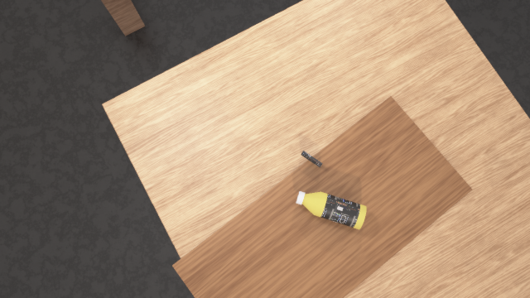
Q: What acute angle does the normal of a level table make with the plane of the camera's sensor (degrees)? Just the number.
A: 78
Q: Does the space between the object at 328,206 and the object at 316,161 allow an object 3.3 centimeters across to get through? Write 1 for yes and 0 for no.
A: 1
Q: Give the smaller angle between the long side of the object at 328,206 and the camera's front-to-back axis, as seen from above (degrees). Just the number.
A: 73
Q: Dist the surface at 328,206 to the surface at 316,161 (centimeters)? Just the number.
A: 11.4
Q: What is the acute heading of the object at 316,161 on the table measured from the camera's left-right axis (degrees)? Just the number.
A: 35
